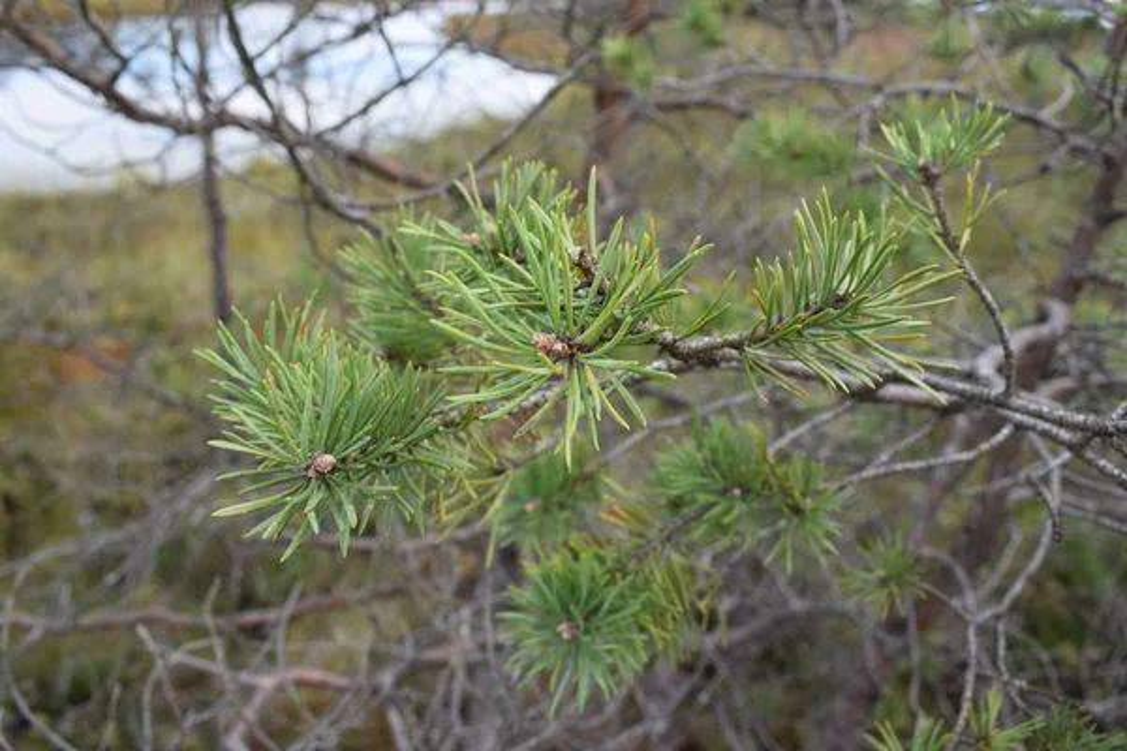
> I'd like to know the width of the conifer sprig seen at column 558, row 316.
Roughly 3.0 inches.
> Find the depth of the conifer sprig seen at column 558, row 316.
About 10.8 inches.
